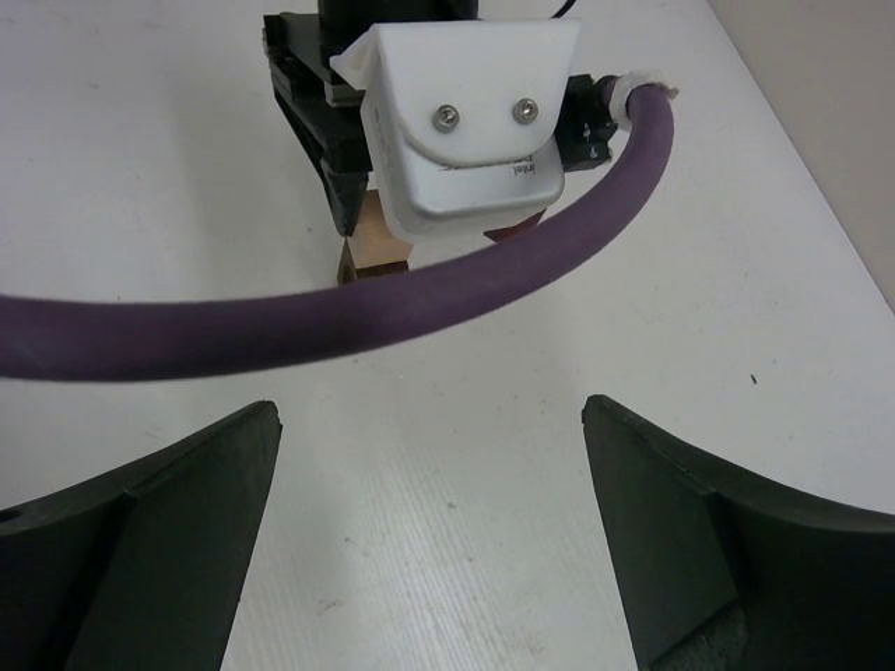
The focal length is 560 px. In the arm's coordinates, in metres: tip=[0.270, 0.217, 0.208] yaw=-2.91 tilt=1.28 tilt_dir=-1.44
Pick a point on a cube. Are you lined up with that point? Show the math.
Cube: at (375, 253)
Where the gripper would land, going straight down: (430, 410)
Offset right in the image ≈ 0.000 m
Offset up in the image ≈ 0.111 m
Image right, in the arm's axes = (cos(yaw), sin(yaw)) = (cos(-2.91), sin(-2.91)) = (-0.973, -0.230)
Image up, in the arm's axes = (-sin(yaw), cos(yaw)) = (0.230, -0.973)
Move = offset right · image right + offset up · image up = 0.000 · (-0.973, -0.230) + 0.111 · (0.230, -0.973) = (0.026, -0.108) m
Goal = tip + move = (0.270, 0.217) + (0.026, -0.108) = (0.296, 0.109) m
Length of the move = √(0.026² + (-0.108)²) = 0.111 m
Lined up (within 0.02 m)? 0.111 ≥ 0.02, so no
